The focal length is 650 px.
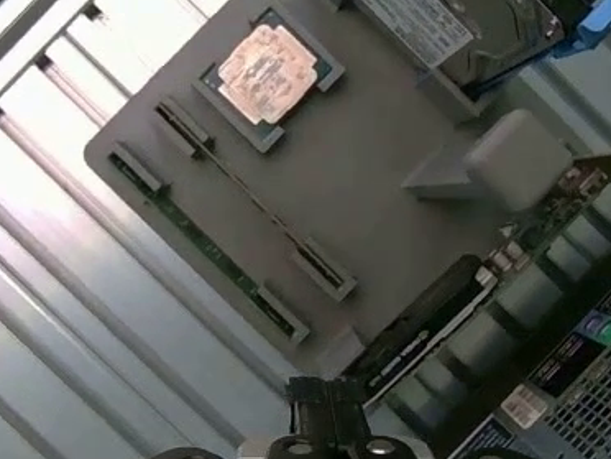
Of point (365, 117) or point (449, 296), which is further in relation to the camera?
point (365, 117)

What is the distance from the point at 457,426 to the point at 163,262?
190mm

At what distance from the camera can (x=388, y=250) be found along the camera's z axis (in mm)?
366

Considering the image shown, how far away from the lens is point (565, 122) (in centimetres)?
37.2

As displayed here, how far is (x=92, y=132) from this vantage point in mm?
364

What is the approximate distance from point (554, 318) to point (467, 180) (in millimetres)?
153

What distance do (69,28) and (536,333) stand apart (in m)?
0.315

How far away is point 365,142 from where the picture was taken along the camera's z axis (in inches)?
14.26

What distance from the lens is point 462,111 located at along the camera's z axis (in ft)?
1.108

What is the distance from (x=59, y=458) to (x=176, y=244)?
142 millimetres

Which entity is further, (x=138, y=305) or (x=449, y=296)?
(x=138, y=305)

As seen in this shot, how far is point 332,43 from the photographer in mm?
358

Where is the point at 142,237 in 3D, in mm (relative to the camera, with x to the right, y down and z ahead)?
(-93, 5, 369)

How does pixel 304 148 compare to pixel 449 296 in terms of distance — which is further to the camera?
pixel 304 148

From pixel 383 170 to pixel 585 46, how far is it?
6.14 inches

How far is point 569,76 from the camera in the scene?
1.231ft

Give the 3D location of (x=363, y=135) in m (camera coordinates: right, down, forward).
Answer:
(0.033, -0.053, 0.362)

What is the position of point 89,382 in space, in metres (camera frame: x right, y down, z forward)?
(-0.124, 0.088, 0.373)

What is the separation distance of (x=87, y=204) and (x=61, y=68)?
0.260 ft

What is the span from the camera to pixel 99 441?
0.374m

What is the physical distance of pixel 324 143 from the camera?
36.1 cm
